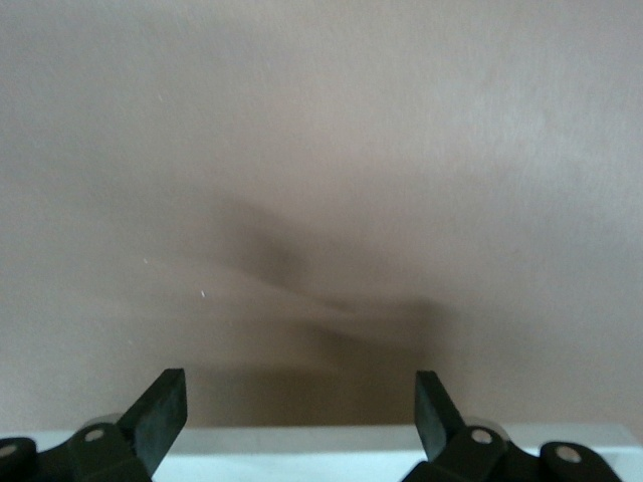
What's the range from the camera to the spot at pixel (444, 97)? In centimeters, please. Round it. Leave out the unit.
18

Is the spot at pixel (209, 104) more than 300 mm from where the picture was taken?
Nope.

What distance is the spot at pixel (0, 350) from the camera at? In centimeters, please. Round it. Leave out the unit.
24

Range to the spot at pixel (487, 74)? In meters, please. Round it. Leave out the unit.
0.17

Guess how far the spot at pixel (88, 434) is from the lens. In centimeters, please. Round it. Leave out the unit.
10

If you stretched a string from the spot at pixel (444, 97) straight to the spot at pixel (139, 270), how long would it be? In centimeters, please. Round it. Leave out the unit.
18

